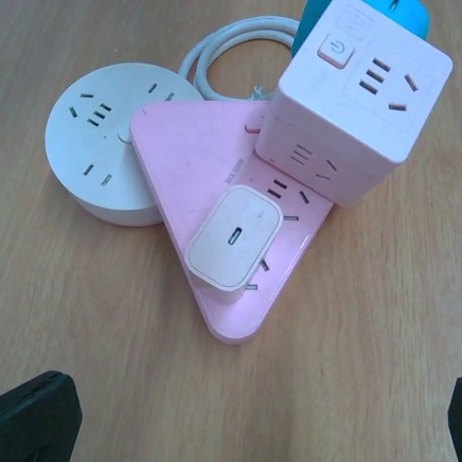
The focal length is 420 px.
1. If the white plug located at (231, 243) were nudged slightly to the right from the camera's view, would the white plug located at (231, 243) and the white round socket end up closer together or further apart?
Further apart
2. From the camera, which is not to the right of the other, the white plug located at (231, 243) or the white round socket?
The white round socket
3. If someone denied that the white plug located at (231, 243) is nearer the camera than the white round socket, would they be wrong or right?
Wrong
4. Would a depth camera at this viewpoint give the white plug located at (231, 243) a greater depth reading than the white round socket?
No
